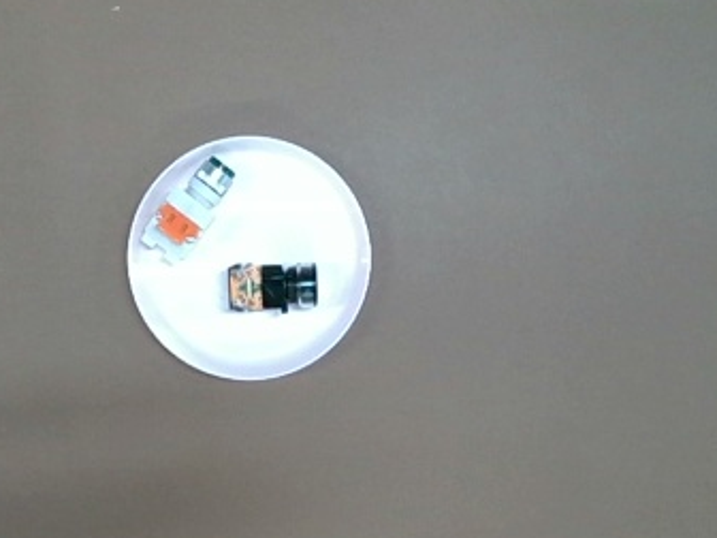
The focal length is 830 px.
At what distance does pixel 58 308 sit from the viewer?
620 mm

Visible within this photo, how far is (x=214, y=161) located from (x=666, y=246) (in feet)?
1.166

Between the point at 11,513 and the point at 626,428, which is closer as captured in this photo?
the point at 11,513

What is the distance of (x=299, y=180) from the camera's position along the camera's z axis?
63.7cm

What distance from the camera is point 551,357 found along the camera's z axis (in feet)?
2.191

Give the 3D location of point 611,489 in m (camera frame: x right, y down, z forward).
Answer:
(0.200, 0.177, 0.676)

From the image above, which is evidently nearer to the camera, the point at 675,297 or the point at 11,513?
the point at 11,513

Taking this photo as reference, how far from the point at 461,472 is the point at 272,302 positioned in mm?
205

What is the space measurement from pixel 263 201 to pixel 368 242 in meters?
0.086

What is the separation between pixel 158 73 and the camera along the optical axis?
0.627 meters

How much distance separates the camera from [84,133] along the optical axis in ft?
2.036

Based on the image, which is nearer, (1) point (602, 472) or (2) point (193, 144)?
(2) point (193, 144)

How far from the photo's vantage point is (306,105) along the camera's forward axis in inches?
25.25

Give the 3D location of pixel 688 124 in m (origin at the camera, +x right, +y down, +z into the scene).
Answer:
(0.249, -0.109, 0.677)

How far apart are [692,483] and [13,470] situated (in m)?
0.541

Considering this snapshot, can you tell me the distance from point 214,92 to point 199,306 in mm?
163

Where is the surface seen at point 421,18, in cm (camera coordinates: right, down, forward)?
(4.5, -18.9, 65.1)

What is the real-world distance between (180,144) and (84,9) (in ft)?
0.407

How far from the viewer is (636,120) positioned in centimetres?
67.2

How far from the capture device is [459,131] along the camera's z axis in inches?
25.83

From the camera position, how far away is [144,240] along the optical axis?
61.0cm
